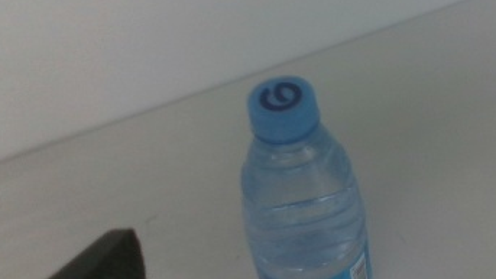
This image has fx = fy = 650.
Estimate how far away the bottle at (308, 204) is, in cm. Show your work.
Actual span ≈ 6.2 cm
Opposite edges: (243, 213), (360, 198)
Span in the image = sqrt((360 - 243)^2 + (213 - 198)^2) = 118 px
Distance from the camera = focal length * actual span / span in the image = 650 * 6.2 / 118 = 34.2 cm
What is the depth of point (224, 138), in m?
0.533
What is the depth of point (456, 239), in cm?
43.0
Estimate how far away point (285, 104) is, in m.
0.297
